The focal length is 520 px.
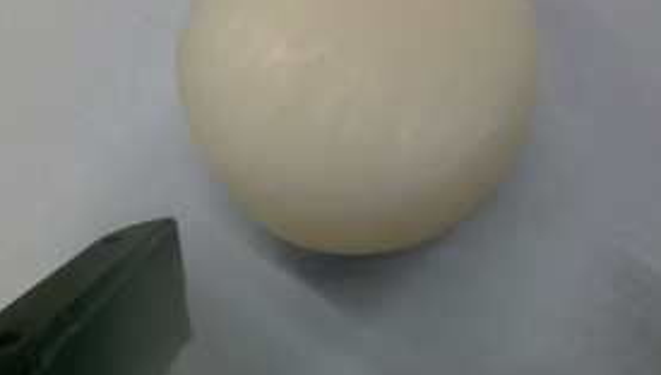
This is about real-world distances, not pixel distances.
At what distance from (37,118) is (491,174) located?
0.11 meters

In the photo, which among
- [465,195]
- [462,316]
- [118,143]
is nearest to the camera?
[465,195]

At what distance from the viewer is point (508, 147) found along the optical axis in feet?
0.29

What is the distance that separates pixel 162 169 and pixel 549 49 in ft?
0.32

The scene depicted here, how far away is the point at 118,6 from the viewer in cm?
14.3

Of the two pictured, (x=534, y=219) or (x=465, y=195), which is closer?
(x=465, y=195)

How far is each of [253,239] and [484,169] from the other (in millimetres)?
58

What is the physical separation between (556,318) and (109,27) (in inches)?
5.12

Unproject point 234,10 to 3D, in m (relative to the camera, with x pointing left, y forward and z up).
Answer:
(0.016, 0.094, 0.031)

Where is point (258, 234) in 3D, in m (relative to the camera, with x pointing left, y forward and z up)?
(0.016, 0.122, -0.011)

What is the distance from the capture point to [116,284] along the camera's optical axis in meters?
0.07

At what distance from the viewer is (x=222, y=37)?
0.307 feet

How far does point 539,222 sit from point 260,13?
0.236 feet

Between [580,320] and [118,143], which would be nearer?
[580,320]

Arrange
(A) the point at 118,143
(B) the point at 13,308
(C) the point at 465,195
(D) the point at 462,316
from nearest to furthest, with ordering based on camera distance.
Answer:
(B) the point at 13,308, (C) the point at 465,195, (D) the point at 462,316, (A) the point at 118,143

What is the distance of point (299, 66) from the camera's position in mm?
90

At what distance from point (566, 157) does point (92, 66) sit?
4.66 inches

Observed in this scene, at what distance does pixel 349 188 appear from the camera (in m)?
0.09

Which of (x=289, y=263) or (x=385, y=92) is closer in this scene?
(x=385, y=92)

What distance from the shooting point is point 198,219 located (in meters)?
0.13

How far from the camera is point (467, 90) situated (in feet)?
0.28

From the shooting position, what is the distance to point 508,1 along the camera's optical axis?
8.8 centimetres

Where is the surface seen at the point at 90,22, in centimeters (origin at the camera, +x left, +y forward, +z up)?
(6.1, 14.3, 4.2)
